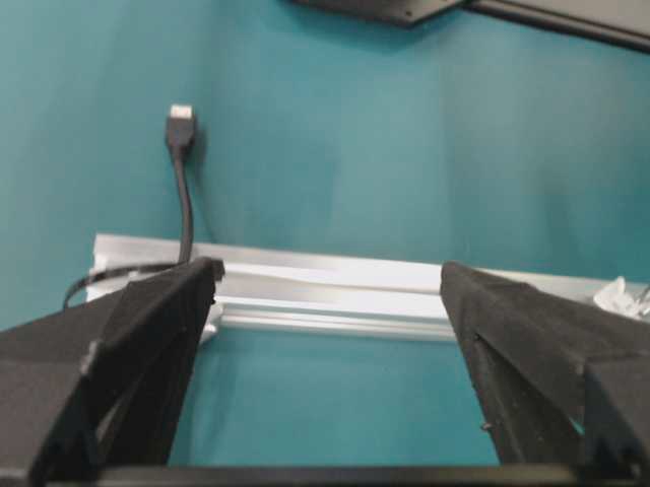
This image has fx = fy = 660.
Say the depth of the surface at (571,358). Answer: Approximately 8.5 cm
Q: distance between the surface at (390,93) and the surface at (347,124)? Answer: Approximately 4.5 cm
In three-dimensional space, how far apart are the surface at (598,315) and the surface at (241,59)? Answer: Approximately 35.7 cm
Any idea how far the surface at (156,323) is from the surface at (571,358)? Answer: Approximately 6.2 cm
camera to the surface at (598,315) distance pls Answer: Approximately 10.2 cm
